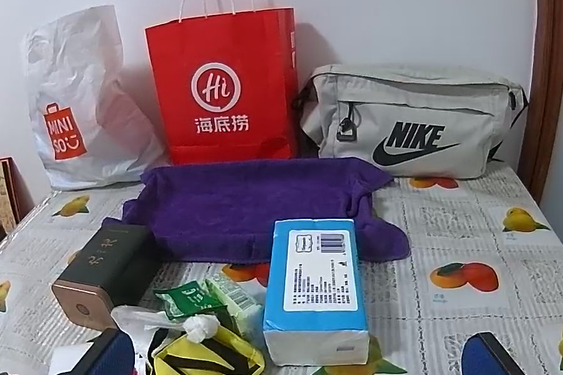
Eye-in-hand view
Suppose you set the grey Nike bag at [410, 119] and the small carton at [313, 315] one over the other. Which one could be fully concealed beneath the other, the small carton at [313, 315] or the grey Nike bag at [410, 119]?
The small carton
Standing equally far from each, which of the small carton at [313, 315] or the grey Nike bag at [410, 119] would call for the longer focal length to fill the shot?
The small carton
